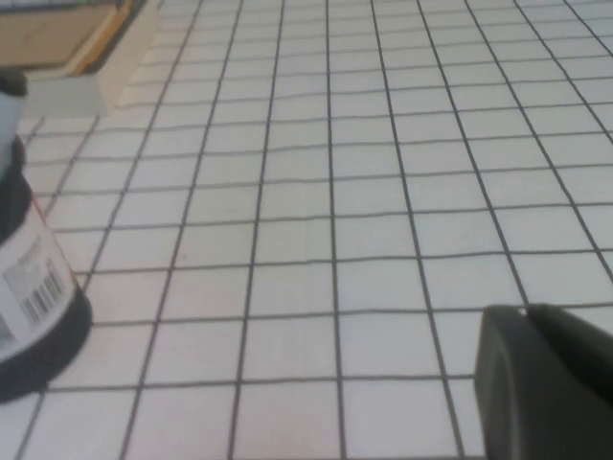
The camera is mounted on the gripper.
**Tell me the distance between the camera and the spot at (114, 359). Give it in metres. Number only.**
0.293

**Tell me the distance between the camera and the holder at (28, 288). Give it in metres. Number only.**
0.256

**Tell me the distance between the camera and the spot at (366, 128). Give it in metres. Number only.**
0.436

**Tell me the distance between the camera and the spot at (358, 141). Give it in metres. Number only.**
0.423

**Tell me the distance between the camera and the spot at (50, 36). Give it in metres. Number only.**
0.508

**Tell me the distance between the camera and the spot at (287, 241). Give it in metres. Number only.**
0.347

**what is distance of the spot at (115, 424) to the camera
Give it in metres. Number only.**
0.265

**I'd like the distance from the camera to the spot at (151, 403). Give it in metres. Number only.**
0.271

